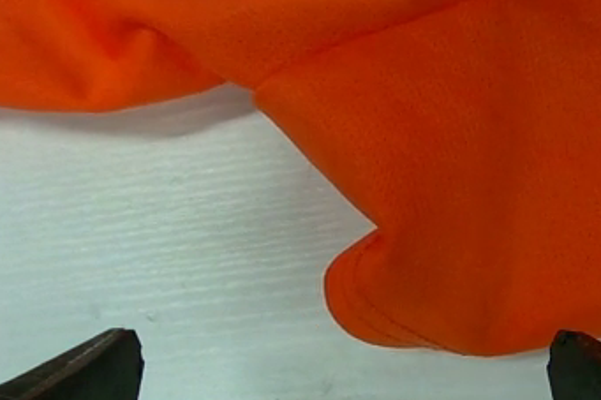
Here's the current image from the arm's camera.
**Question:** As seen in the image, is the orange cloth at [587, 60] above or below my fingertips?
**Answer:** Above.

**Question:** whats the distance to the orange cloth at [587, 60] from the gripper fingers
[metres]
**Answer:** About 0.086 m.

